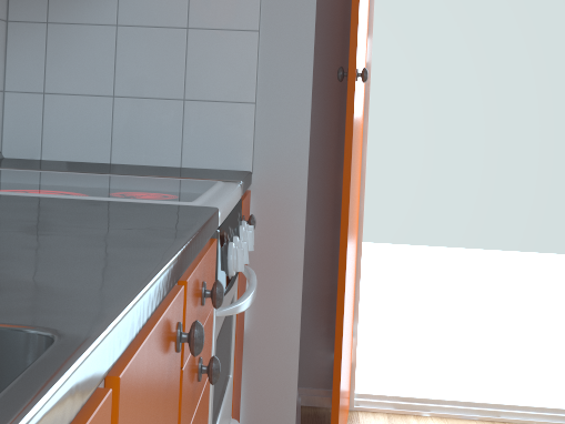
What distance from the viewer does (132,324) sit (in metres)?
0.79

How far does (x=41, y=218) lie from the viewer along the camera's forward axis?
130 cm

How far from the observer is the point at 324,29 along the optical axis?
342 cm

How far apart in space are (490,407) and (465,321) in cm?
730

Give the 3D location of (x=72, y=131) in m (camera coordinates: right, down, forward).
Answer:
(-0.55, -0.21, 2.55)

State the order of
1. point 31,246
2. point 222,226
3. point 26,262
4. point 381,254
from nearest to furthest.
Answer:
point 26,262 → point 31,246 → point 222,226 → point 381,254

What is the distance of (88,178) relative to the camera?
80.3 inches

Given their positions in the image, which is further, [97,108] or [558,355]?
[558,355]

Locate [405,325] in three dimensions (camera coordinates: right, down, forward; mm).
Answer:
(1241, 1143, 10285)

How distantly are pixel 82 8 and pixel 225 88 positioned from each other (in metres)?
0.43

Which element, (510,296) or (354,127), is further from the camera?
(510,296)

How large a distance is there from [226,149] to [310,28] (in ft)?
1.24

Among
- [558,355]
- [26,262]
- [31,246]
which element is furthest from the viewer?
[558,355]

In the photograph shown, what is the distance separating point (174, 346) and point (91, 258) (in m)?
0.16

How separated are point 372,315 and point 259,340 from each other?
8182 mm

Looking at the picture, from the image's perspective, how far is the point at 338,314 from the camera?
257 cm

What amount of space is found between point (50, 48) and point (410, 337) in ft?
25.0

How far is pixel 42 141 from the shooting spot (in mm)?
2555

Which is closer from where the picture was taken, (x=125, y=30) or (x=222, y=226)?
(x=222, y=226)

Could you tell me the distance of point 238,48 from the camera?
8.27ft

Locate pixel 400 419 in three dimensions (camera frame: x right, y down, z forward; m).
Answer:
(0.39, 0.70, 3.46)

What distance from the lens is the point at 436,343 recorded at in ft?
31.4

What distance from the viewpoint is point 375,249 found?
16.0 meters
